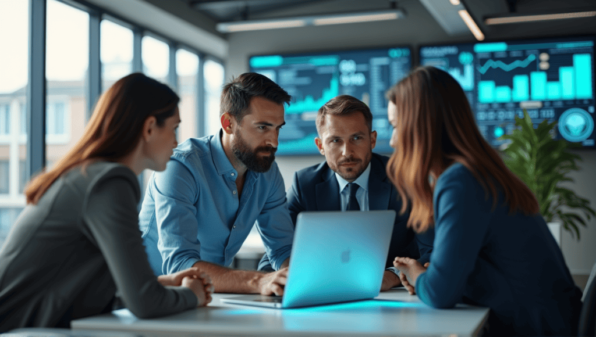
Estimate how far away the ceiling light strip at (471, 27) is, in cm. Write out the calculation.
Opposite edges: (461, 9), (482, 40)
Physical size ≈ 32.2 cm
Size in the image = √((482 - 461)² + (40 - 9)²) = 37 px
Focal length ≈ 570 px
Distance from the camera = focal length · physical size / size in the image = 570 · 32.2 / 37 = 496.1 cm
